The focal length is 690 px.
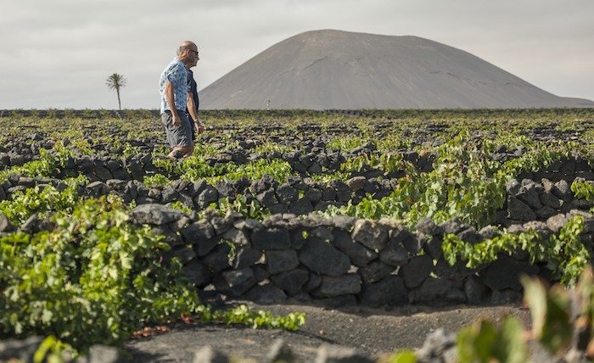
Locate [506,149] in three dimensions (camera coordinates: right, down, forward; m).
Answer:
(5.93, -0.90, 19.52)

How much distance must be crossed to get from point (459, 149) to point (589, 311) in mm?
9574

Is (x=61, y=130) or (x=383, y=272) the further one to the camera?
(x=61, y=130)

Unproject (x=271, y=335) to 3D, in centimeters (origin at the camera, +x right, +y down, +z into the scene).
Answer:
(-25, 147, 657)

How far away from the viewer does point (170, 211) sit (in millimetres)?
7824

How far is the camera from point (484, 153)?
1448cm

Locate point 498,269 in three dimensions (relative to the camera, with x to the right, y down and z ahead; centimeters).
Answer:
(240, 105, 822)

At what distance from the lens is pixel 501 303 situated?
812 cm

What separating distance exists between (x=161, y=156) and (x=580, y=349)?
1445 centimetres

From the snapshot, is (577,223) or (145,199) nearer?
(577,223)

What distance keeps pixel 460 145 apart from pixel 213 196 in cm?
482

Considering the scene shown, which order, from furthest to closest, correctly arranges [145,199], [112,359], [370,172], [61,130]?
[61,130], [370,172], [145,199], [112,359]

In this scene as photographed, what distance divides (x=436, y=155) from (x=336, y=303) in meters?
11.2

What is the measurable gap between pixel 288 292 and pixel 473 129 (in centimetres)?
3402

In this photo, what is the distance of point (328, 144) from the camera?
24.9 m

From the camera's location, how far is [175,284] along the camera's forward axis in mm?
7348

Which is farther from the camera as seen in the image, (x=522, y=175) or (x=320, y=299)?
(x=522, y=175)

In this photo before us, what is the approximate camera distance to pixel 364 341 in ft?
23.2

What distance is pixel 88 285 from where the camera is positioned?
22.0 ft

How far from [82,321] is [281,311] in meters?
2.39

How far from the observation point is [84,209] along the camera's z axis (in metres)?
7.37

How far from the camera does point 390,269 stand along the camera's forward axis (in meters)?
8.11

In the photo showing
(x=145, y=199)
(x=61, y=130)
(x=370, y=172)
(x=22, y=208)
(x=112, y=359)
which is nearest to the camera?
(x=112, y=359)
